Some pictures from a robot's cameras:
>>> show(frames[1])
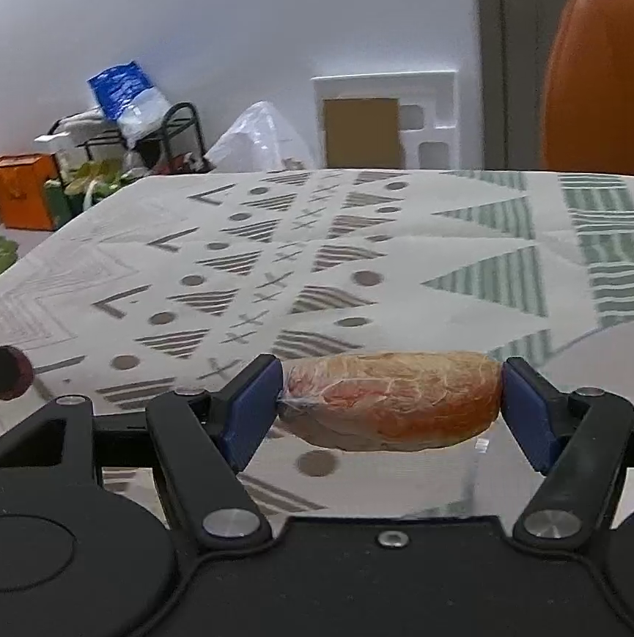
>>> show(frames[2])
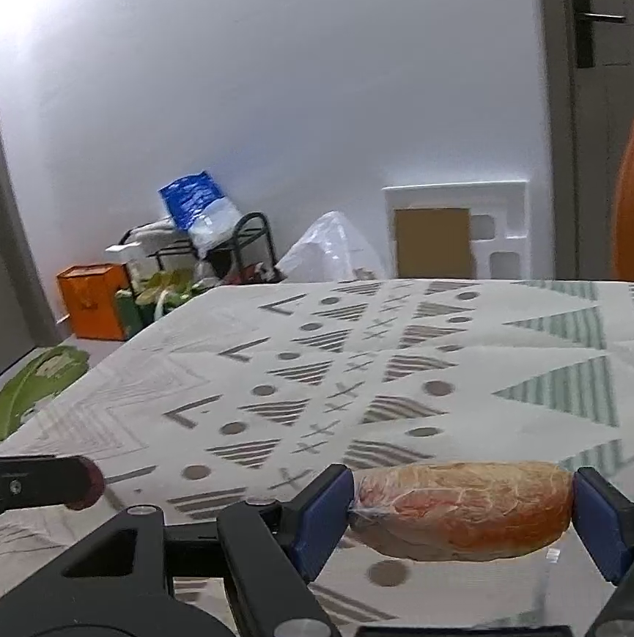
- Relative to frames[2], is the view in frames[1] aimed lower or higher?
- Lower.
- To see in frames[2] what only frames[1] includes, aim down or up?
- Down.
